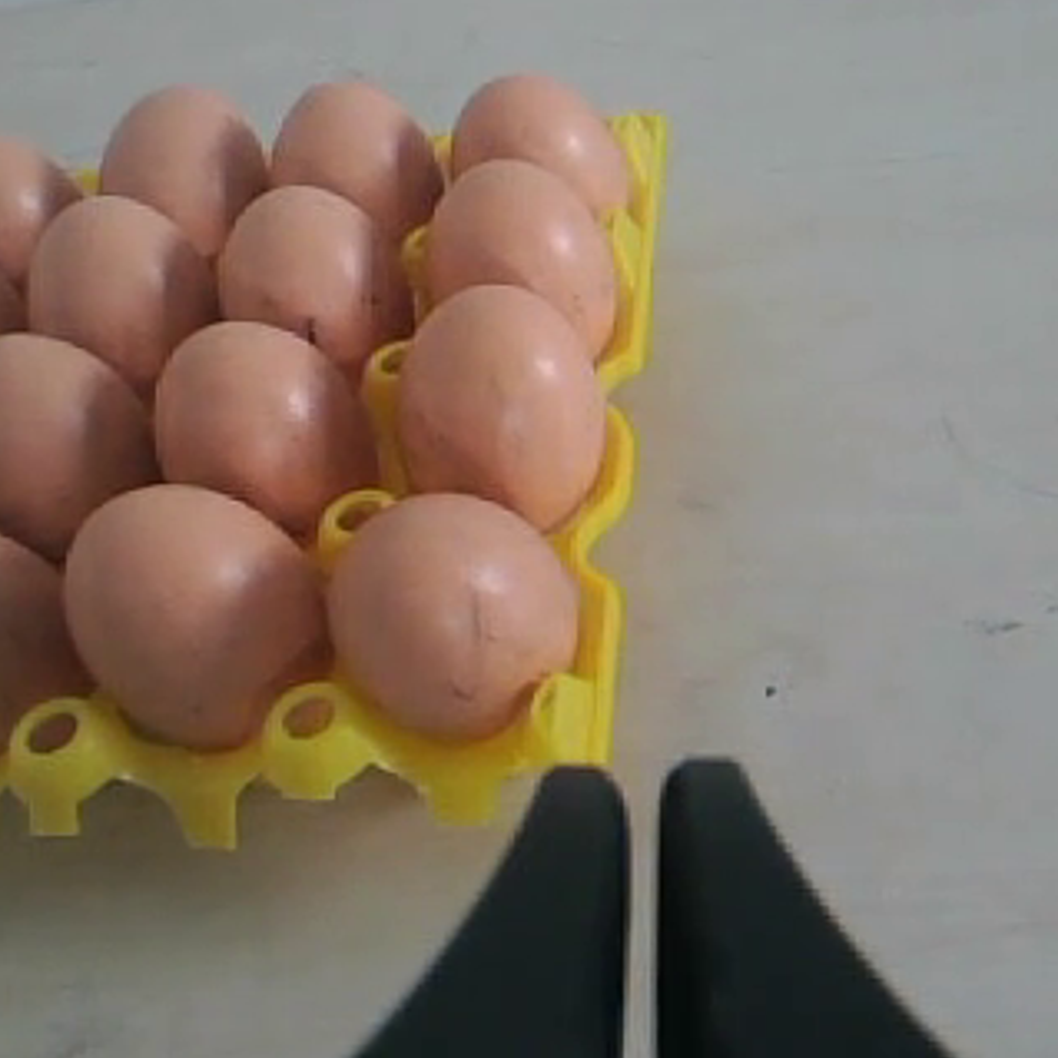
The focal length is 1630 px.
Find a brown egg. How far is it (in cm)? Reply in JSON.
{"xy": [190, 598], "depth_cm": 29.1}
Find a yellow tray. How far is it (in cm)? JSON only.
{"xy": [74, 747], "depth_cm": 29.2}
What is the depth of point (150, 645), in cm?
29.1
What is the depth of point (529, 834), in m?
0.10
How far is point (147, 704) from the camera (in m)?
0.30
